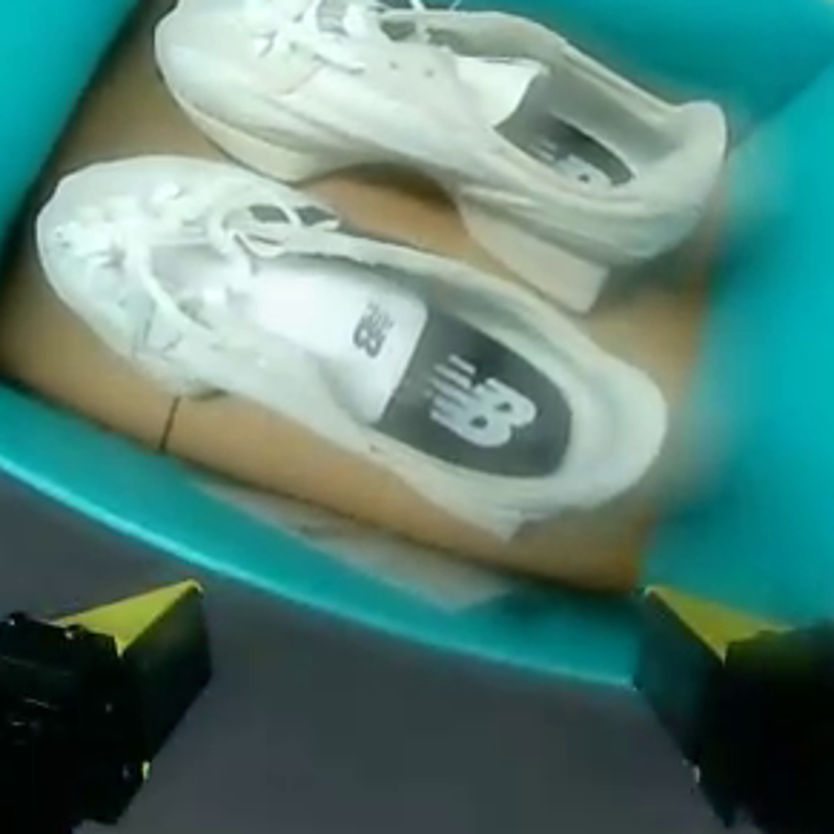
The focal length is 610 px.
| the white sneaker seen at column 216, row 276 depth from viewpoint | 202 millimetres |
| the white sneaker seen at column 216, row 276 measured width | 68 millimetres |
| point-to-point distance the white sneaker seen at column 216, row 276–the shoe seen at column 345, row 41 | 108 millimetres |
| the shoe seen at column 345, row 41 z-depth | 215 millimetres |
